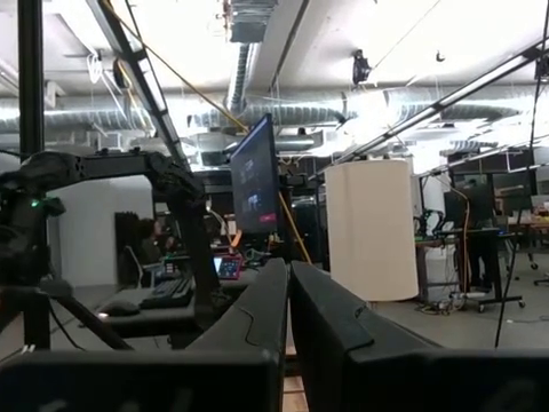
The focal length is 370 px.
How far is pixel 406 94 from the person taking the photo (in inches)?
172.91

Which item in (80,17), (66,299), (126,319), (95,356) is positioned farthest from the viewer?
(80,17)

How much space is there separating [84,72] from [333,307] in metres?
4.217

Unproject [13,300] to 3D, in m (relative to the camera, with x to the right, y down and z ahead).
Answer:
(-0.351, 0.127, 0.476)

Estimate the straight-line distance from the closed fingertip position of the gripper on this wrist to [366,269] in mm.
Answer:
558

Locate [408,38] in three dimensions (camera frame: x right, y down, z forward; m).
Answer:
(1.243, -1.554, 3.490)

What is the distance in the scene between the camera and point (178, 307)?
112.6cm

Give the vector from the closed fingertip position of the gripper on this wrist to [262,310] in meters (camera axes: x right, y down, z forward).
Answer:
(-0.008, 0.001, -0.037)

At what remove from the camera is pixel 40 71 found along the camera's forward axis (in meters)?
0.724

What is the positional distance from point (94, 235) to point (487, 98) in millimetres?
5293

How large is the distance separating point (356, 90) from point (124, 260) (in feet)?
12.003

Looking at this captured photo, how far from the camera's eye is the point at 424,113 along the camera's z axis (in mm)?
4390

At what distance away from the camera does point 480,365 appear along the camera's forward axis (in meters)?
0.037

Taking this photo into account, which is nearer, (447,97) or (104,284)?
(447,97)

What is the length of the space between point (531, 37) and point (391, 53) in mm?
1302

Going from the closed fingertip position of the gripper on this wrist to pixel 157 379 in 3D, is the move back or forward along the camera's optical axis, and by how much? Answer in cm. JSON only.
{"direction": "back", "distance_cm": 7.4}

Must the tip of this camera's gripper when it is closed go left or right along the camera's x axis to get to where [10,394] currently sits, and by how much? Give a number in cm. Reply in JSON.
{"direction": "left", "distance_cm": 3.1}

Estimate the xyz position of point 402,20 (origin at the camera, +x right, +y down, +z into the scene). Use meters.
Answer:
(1.090, -1.592, 3.221)

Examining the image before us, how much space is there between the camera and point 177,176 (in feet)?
2.323

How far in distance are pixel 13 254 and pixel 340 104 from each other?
4.201 m

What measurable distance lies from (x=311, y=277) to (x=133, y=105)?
4.281 metres

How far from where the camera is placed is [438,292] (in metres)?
4.157

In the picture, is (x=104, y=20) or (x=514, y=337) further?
(x=514, y=337)

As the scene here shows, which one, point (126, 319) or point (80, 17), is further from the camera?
point (80, 17)

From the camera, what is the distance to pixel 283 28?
10.315 feet

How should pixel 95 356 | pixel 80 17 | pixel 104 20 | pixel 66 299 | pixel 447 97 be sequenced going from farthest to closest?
pixel 447 97 → pixel 80 17 → pixel 104 20 → pixel 66 299 → pixel 95 356

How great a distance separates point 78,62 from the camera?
3431mm
